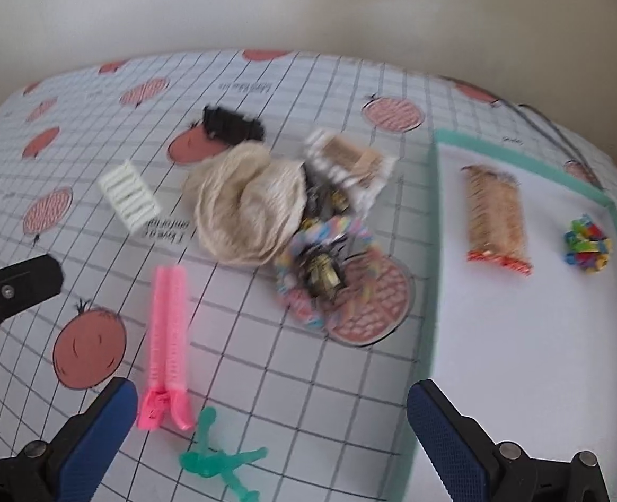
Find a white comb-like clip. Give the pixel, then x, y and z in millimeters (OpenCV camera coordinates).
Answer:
(130,195), at (-125, -42, 204)

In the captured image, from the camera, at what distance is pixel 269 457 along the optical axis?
15.5 cm

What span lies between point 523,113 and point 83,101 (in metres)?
0.62

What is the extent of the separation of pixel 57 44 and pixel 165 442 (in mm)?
786

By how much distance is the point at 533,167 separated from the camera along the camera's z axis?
25.5cm

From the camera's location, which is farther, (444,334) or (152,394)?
(444,334)

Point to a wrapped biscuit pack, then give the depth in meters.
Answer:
(494,218), 0.211 meters

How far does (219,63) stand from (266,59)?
0.07 m

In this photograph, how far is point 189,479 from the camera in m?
0.14

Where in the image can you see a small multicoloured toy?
[587, 242]

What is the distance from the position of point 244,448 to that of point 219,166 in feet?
0.58

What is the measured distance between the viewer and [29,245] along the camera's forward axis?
234 millimetres

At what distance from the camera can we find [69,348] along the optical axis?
0.599ft

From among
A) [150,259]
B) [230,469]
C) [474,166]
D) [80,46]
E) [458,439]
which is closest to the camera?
[458,439]

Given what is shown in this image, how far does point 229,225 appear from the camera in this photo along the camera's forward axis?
0.22m

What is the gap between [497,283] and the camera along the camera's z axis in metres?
0.21

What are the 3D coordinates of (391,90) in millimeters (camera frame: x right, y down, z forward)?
(99, -186, 337)

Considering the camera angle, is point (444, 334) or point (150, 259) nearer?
point (444, 334)

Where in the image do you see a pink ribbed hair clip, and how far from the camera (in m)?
[169, 343], 0.168 m

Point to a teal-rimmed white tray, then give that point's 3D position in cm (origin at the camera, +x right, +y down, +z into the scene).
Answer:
(428, 335), at (7.3, 4.8, 18.1)

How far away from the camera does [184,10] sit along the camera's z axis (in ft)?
1.33

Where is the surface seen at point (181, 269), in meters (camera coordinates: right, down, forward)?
(-0.082, 0.011, 0.198)
